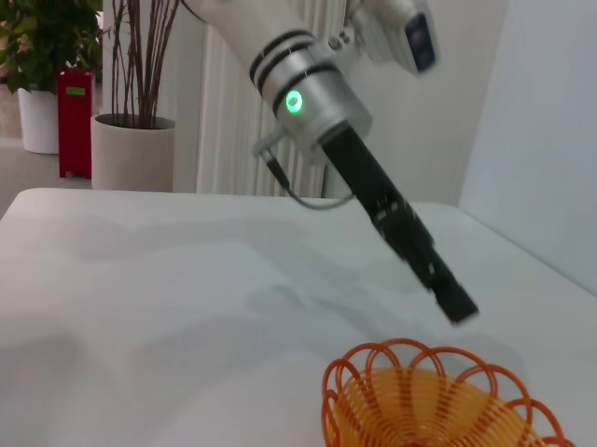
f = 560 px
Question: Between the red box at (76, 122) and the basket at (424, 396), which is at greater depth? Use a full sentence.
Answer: From the camera's viewpoint, the farther of the red box at (76, 122) and the basket at (424, 396) is the red box.

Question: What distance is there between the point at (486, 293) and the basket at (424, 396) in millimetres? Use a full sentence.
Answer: The Euclidean distance from the point at (486, 293) to the basket at (424, 396) measures 243 millimetres.

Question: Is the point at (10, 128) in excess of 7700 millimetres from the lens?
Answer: no

